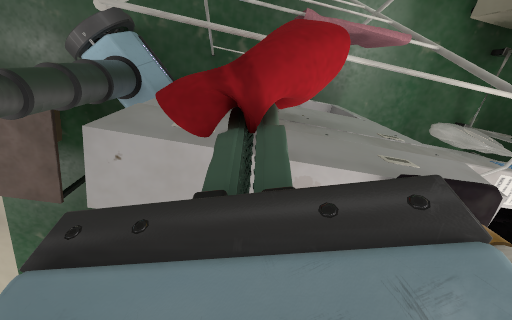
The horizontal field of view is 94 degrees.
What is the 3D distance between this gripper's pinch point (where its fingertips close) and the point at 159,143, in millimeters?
275

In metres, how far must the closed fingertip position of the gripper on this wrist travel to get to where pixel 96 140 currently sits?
0.331

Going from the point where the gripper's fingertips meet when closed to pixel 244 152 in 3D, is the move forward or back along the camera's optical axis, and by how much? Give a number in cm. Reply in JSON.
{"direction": "back", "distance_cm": 3.7}

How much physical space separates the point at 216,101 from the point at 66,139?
1.955 metres

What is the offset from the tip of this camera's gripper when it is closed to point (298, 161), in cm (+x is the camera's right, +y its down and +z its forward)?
(7.2, 2.9, 25.8)

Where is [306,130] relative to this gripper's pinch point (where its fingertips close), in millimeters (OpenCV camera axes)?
(138, -54, 507)

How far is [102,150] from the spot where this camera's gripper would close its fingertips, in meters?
0.332

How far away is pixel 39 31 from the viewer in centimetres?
137.1

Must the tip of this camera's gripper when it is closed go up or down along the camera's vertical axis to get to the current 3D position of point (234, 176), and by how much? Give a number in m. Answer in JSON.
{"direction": "down", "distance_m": 0.033}

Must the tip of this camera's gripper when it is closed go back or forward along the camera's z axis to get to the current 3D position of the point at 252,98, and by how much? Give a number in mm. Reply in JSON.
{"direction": "back", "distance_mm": 39}

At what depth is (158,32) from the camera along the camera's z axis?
1.409 meters

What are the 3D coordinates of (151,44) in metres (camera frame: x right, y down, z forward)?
(-0.621, -0.686, 1.430)

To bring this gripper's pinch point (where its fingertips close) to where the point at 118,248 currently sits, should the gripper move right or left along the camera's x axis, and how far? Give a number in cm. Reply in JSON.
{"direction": "left", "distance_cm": 3.5}

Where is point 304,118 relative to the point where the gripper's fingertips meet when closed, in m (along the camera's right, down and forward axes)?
(0.168, -0.117, 0.683)

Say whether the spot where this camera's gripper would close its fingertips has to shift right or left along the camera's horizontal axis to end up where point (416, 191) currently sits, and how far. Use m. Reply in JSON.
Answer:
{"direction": "right", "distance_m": 0.040}

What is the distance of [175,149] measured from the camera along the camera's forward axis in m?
0.385

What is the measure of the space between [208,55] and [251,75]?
4.972 ft

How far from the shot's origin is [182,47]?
144.7cm

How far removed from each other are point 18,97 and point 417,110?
203.6 cm

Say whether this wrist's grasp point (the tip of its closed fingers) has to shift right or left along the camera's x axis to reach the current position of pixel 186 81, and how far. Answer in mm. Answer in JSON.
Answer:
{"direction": "left", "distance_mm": 34}
